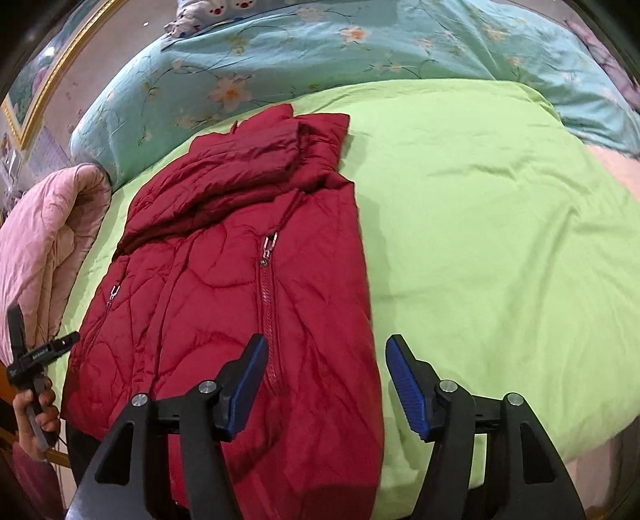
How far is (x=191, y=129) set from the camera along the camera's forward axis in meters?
0.513

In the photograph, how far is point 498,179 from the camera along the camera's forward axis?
0.743 ft

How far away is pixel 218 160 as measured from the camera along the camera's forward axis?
30.9 centimetres

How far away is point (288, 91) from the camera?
1.514 ft

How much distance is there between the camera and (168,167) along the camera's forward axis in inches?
14.07

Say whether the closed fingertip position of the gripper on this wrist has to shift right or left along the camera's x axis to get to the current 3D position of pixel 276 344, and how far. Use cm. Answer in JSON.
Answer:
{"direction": "left", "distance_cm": 3.4}

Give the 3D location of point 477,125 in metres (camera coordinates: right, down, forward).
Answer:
(0.257, -0.250, 0.299)

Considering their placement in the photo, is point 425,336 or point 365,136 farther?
point 365,136

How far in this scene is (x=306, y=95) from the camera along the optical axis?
46.6 cm

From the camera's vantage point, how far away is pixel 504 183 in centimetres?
22.1

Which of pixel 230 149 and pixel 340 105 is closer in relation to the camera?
pixel 230 149

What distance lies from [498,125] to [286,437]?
0.504 m

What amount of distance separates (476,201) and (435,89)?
39.3cm

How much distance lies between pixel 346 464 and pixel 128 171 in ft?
2.995

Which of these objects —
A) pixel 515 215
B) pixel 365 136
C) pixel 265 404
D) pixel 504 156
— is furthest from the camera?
pixel 365 136

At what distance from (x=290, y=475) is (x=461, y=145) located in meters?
0.404

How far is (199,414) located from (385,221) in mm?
227

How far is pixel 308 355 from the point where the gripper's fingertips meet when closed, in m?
0.023

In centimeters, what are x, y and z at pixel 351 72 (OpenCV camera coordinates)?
(6.1, -46.1, 42.3)

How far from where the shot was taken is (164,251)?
0.303 meters

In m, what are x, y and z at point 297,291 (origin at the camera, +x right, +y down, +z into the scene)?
(-0.020, 0.013, 0.184)

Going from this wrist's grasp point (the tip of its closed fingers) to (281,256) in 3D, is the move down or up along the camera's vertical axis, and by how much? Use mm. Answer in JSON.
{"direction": "up", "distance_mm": 52}

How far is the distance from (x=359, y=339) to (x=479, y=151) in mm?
310

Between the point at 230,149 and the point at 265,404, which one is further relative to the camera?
the point at 230,149

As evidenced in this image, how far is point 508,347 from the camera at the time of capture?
0.404 ft

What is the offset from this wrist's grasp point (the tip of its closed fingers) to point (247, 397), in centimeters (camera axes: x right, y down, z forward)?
(-3.0, 1.0, -4.8)

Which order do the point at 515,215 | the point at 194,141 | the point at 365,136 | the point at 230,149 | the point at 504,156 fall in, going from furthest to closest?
the point at 194,141, the point at 365,136, the point at 230,149, the point at 504,156, the point at 515,215
